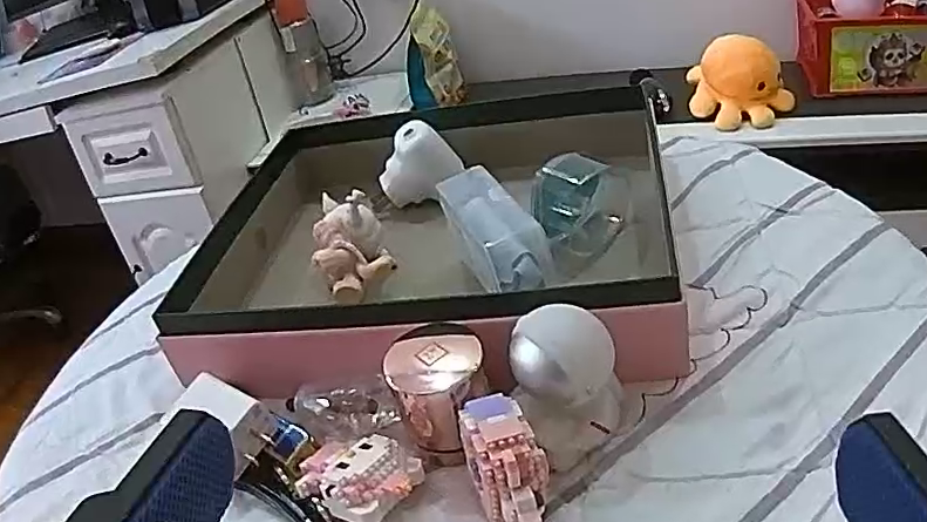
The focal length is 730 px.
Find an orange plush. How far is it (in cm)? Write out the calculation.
Position in the image: (735, 81)
Endpoints: (737, 35), (743, 118)
Apparent size = sqrt((743 - 737)^2 + (118 - 35)^2) = 83 px
True size ≈ 14.6 cm
Depth = focal length * true size / apparent size = 730 * 14.6 / 83 = 128.4 cm
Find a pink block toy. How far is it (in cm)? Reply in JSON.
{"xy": [508, 467], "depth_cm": 25.7}
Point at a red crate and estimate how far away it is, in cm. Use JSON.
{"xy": [892, 54], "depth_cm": 119.5}
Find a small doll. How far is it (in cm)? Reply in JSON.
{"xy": [352, 255], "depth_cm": 41.6}
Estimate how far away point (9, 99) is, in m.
1.18
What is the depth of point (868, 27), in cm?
118.1
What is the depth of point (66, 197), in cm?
203.9
